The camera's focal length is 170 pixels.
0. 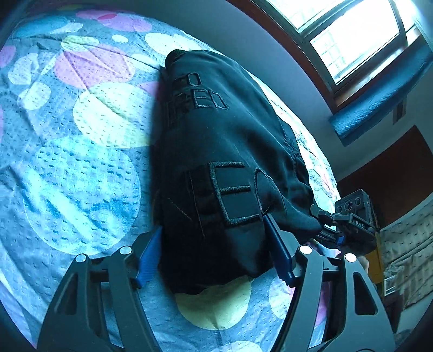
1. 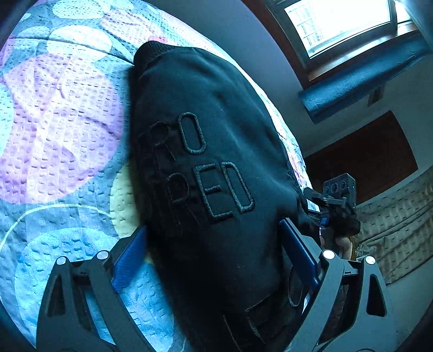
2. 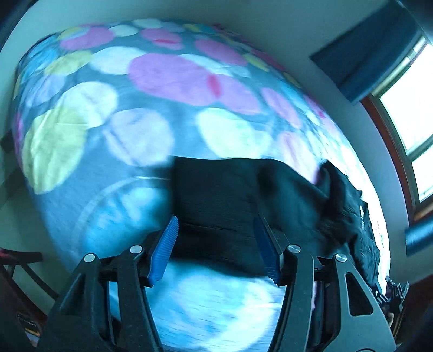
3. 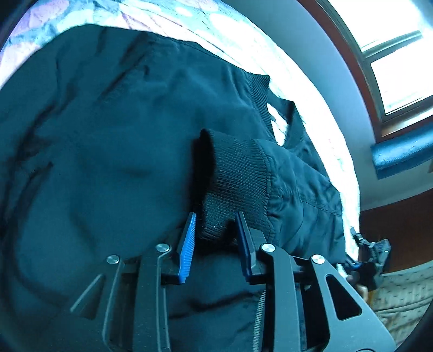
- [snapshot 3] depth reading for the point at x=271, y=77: 28.0 centimetres
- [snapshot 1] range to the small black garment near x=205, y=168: 9.4 centimetres
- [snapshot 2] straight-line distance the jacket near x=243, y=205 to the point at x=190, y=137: 10.0 centimetres
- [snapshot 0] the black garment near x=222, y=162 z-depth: 11.7 centimetres
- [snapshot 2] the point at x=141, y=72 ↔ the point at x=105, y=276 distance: 26.9 centimetres
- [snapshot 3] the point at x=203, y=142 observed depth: 13.7 centimetres
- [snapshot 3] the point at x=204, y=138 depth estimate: 13.5 centimetres
